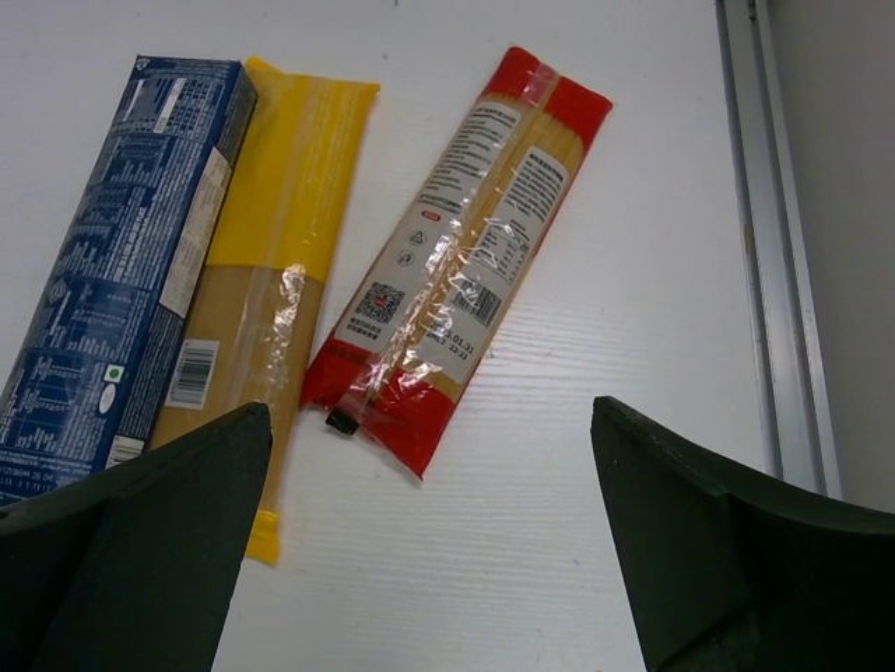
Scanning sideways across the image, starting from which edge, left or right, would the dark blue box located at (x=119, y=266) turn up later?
right
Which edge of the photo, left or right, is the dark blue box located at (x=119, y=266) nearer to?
left
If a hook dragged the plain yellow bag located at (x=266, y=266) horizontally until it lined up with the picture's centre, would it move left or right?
right
